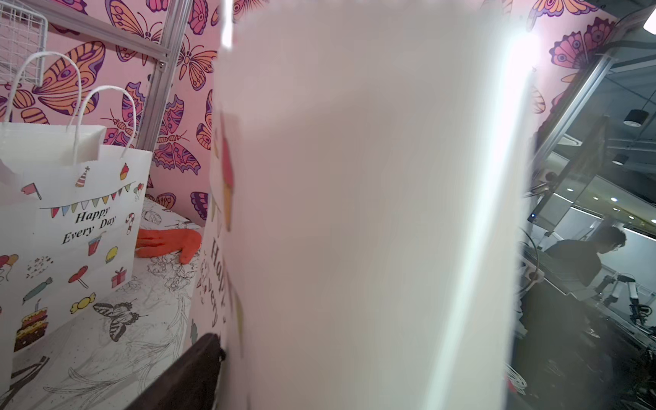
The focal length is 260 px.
Q1. Distance of the spot at column 95, row 303 from the lens? (in centimetres) No need to be exact. Number only.
A1. 46

Q2. Depth to the spot at column 156, row 113, please. (in centimetres) No need to be exact. Number only.
A2. 75

Q3. What's nearer the camera in this picture, the spot at column 559, row 8 or the spot at column 143, row 362?
A3. spot at column 143, row 362

Q4. How far are the spot at column 564, row 6 and the spot at column 559, row 8 from each other? (in centimetres) No need to be exact. Number only.
A4. 1

Q5. which one closer to camera, the spot at column 46, row 72 or the spot at column 186, row 113?
A5. spot at column 46, row 72

